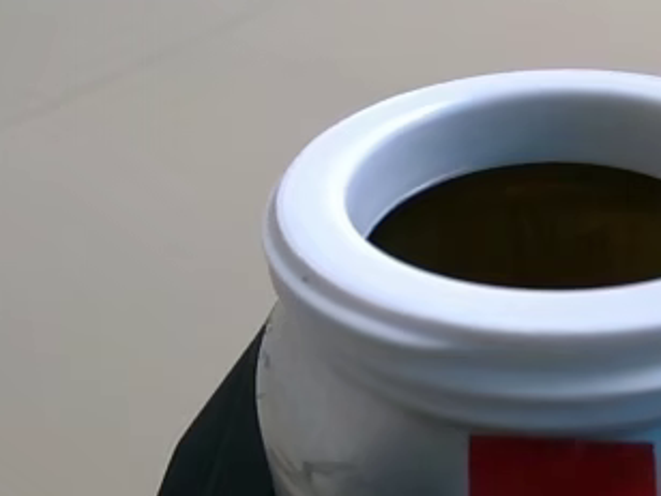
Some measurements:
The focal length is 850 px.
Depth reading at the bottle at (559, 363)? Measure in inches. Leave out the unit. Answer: 2.5
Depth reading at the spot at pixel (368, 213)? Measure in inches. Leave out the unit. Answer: 3.7
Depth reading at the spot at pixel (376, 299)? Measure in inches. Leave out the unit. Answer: 2.7
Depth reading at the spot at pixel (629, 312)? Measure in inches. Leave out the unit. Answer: 2.5
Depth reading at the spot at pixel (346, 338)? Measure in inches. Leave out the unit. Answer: 2.8
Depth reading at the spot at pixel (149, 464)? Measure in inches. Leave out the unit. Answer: 10.9
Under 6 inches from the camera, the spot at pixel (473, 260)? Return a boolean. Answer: True
